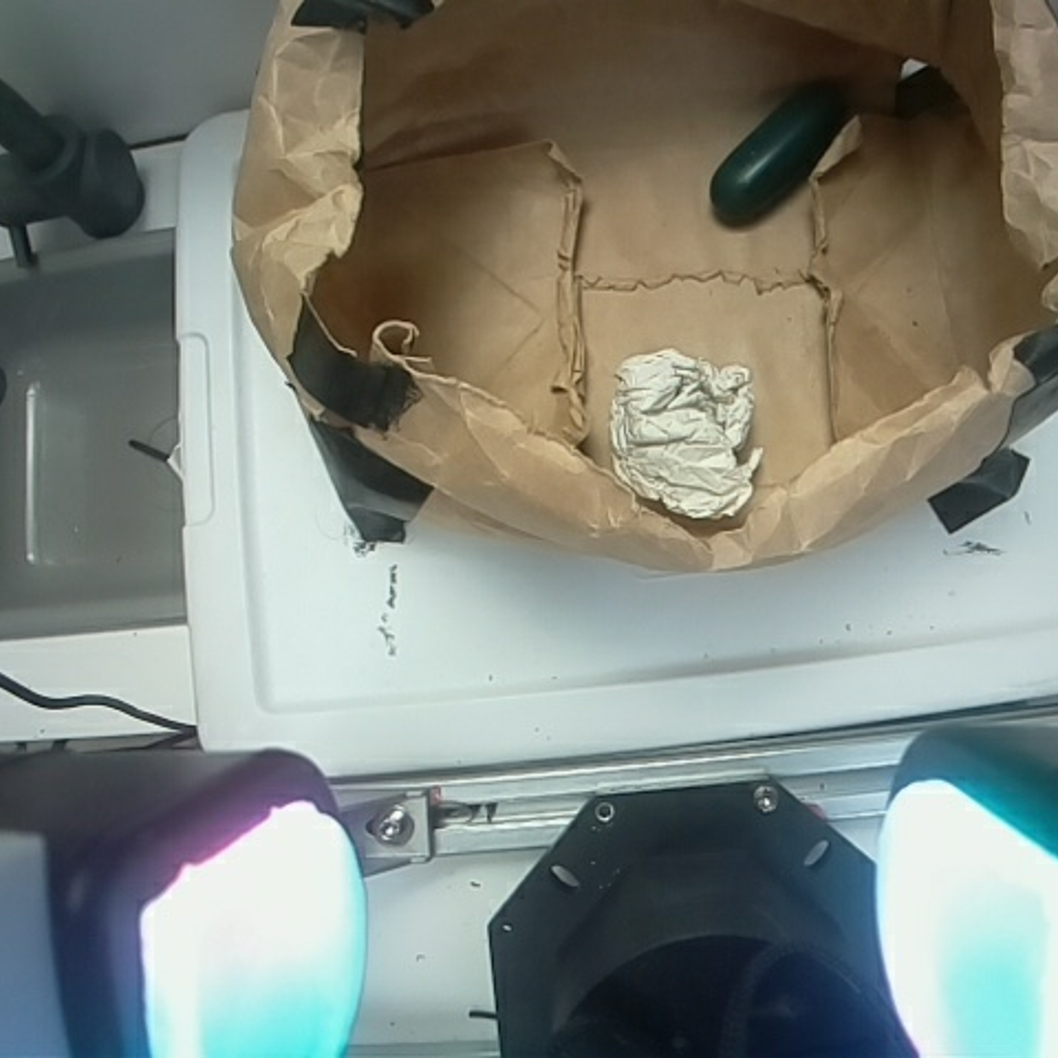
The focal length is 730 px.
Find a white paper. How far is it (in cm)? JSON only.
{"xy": [686, 435], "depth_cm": 25.7}
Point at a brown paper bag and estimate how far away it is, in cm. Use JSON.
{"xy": [289, 199], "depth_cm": 20.3}
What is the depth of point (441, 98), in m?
0.290
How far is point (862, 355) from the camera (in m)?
0.290
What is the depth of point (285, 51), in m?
0.195
